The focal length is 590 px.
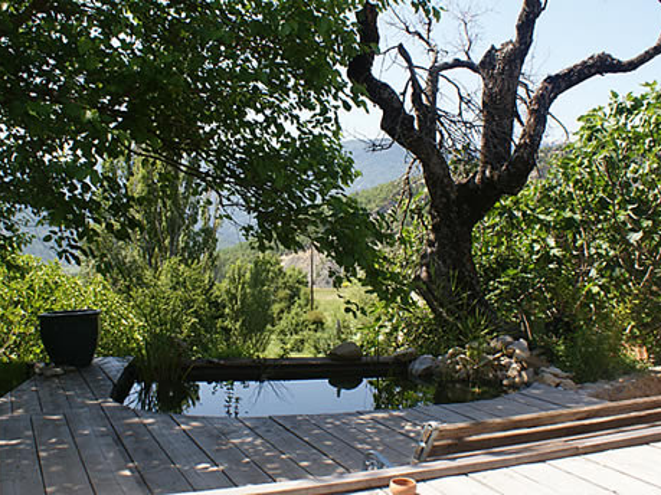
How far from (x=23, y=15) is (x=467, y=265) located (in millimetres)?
4555

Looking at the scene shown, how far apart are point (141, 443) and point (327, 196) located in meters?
1.89

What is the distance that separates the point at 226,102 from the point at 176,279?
389 centimetres

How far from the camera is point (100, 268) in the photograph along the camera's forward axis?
11.9 ft

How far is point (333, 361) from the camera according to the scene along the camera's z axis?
231 inches

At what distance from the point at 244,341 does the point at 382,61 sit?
3877 mm

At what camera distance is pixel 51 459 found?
2.85 meters

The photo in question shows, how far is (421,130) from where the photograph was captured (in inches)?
241

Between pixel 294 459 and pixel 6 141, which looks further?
pixel 6 141

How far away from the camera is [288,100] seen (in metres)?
4.25

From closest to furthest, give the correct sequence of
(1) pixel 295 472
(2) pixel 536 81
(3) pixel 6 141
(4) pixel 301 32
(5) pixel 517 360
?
(1) pixel 295 472 → (4) pixel 301 32 → (3) pixel 6 141 → (5) pixel 517 360 → (2) pixel 536 81

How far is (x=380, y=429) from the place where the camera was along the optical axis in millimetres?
3561

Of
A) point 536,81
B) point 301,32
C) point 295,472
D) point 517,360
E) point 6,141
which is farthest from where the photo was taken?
point 536,81

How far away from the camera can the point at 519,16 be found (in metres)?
6.24

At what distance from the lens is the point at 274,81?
4147 millimetres

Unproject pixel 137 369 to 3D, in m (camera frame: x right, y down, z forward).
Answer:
(-1.77, 1.12, 5.30)

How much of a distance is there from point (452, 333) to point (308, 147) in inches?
113

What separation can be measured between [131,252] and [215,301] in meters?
2.71

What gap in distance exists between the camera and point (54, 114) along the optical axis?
10.1 ft

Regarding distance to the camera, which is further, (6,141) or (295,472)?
(6,141)

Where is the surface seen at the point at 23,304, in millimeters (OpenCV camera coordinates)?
(-3027, 562, 5621)

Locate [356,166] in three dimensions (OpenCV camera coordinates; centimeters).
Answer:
(22, -70, 508)

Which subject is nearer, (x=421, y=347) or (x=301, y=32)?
(x=301, y=32)
